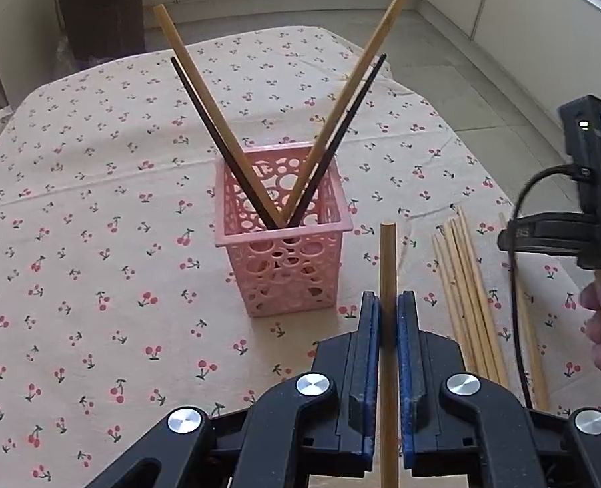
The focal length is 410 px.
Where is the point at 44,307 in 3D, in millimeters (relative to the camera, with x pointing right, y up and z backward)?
(-223, -58, -301)

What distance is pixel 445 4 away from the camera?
3.430 ft

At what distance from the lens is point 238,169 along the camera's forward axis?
0.857 feet

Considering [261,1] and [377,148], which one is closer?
[377,148]

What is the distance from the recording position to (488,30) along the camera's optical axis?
896mm

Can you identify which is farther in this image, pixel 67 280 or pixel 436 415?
pixel 67 280

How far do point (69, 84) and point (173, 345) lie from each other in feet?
1.422

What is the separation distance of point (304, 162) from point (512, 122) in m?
0.839

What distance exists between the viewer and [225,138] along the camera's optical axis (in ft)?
0.829

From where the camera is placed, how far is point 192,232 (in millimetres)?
350

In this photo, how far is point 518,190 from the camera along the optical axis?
2.440 ft

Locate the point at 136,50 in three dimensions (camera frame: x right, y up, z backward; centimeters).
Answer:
(-46.4, 49.0, -94.9)

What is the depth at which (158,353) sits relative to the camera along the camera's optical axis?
0.285m

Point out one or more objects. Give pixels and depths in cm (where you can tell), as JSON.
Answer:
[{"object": "light wooden chopstick", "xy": [388, 409]}, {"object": "pink perforated basket", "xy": [285, 256], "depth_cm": 24.0}, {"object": "dark waste bin", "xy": [102, 3], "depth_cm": 76.8}, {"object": "cherry-print tablecloth", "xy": [78, 276], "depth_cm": 32.0}]

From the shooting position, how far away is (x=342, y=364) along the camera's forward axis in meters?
0.093

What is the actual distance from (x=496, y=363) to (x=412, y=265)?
0.107 m

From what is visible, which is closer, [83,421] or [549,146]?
[83,421]

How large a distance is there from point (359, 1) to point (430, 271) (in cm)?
121.2
